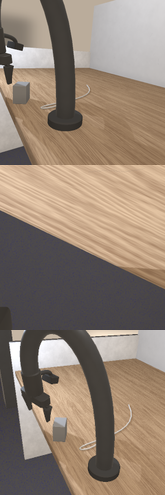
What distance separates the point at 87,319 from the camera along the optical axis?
92.6 centimetres

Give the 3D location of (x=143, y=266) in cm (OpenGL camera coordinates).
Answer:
(4.3, -1.3, -16.7)

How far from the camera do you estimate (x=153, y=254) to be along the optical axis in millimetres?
164

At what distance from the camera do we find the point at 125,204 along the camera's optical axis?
160 mm

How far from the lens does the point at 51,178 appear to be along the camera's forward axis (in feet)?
0.527

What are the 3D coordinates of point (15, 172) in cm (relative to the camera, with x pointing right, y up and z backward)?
(-4.5, 5.0, -16.2)

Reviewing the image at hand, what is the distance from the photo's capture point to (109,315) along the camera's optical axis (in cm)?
91.4

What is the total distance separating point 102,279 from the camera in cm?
88.9

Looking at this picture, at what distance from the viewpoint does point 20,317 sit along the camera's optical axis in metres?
0.949

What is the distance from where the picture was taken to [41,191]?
16.3cm

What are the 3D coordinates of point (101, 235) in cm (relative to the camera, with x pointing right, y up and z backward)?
(1.3, 0.9, -16.5)

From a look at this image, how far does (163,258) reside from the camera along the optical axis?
164 millimetres
